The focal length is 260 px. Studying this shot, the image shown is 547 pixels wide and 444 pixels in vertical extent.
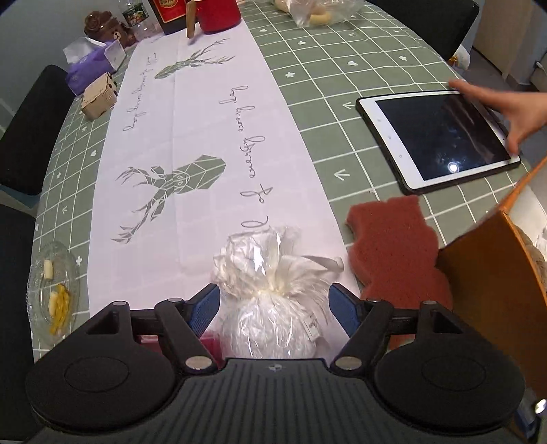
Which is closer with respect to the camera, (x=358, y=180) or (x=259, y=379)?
(x=259, y=379)

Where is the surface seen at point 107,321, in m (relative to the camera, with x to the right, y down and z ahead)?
(-0.059, 0.033, 0.072)

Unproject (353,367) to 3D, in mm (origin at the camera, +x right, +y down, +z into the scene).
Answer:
(21, 37, 59)

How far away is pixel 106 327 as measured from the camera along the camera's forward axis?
70 millimetres

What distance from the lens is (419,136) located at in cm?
24.0

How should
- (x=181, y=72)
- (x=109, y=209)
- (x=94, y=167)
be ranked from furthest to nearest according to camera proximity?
(x=181, y=72) > (x=94, y=167) > (x=109, y=209)

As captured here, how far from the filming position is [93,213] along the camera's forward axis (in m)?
0.281

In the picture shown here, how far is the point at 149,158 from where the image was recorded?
297mm

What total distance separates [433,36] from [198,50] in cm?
47.7

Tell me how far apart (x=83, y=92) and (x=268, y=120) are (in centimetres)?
55.7

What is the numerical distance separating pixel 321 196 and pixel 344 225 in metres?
0.036

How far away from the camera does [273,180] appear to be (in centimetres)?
25.4

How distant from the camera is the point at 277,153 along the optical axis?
10.48 inches

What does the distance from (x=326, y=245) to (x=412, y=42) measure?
424mm

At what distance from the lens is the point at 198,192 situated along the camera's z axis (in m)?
0.263

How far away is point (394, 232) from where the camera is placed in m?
0.186

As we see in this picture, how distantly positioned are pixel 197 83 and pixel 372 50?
29.0 centimetres

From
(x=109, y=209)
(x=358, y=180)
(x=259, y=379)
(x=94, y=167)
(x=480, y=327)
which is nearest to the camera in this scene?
(x=259, y=379)

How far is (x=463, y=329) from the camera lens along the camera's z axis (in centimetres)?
6.4

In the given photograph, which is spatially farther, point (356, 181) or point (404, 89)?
point (404, 89)

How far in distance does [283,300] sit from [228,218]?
0.111 meters

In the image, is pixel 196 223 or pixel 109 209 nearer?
pixel 196 223

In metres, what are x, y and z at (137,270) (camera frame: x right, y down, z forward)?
(-0.145, 0.045, 0.241)
